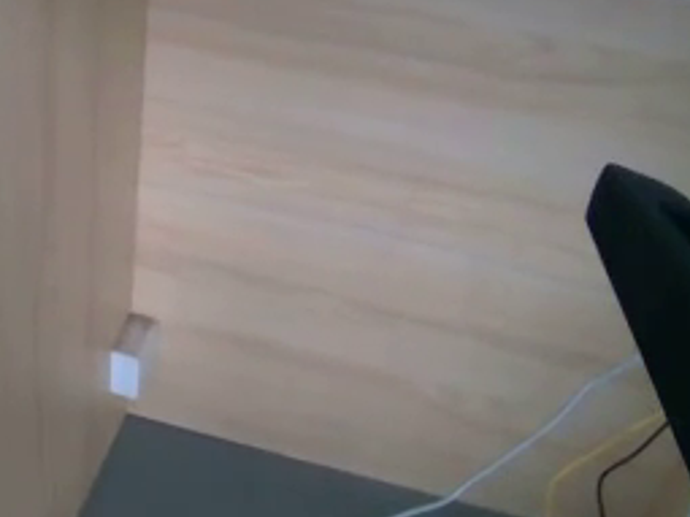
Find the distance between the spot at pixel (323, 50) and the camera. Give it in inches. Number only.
36.8

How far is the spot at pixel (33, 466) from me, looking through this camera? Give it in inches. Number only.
38.8

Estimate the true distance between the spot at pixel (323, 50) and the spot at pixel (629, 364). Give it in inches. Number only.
21.3

